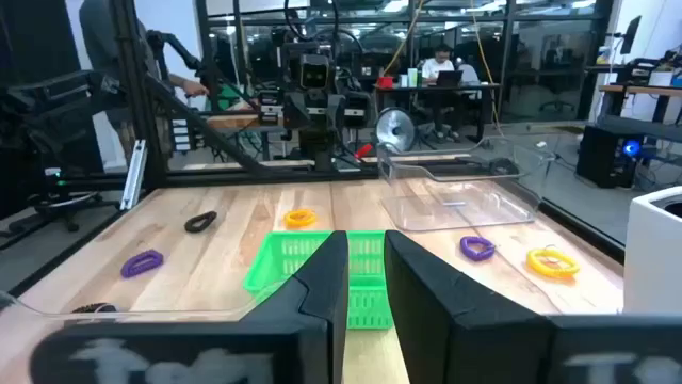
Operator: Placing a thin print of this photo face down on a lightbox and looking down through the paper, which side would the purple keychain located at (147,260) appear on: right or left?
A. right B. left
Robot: A
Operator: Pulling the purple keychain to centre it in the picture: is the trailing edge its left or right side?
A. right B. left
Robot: B
